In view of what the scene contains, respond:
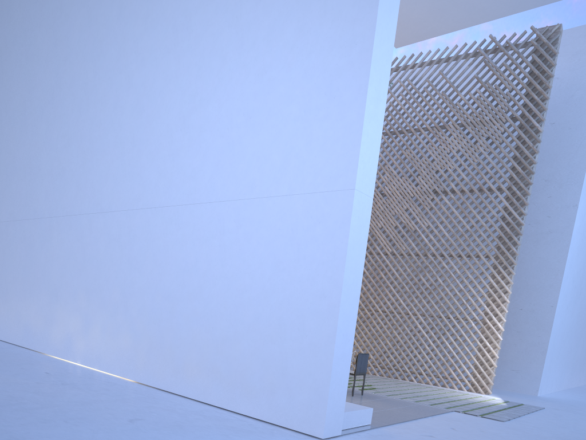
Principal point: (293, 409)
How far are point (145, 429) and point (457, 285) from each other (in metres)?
4.86

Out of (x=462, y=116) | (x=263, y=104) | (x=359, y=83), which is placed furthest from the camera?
(x=462, y=116)

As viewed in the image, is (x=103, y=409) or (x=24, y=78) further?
(x=24, y=78)

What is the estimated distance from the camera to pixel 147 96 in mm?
3571

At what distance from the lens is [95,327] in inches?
170

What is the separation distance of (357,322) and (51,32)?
5.49 metres

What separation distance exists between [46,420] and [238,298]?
4.55 ft

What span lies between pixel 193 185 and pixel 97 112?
1.54 m

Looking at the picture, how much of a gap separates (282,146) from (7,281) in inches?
168

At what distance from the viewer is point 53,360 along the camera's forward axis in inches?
184

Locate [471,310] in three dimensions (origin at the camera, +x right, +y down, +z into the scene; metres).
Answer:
(2.25, -1.25, 5.94)

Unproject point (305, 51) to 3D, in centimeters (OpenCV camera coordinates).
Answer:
(7, -200, 263)

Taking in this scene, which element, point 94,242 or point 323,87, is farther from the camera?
point 94,242

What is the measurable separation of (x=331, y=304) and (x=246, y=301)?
673 millimetres

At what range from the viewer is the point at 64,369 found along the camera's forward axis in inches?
166

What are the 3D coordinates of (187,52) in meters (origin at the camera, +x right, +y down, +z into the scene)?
(-0.72, -2.46, 3.25)

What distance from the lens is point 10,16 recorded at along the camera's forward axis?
16.2 feet

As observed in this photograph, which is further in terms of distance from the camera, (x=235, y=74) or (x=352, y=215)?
(x=235, y=74)

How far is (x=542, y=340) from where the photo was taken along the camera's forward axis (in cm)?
640

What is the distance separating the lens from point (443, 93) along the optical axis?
5861 millimetres

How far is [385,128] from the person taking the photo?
6307 mm

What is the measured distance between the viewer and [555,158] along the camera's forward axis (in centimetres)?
614

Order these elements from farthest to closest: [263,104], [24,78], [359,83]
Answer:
[24,78] > [263,104] > [359,83]
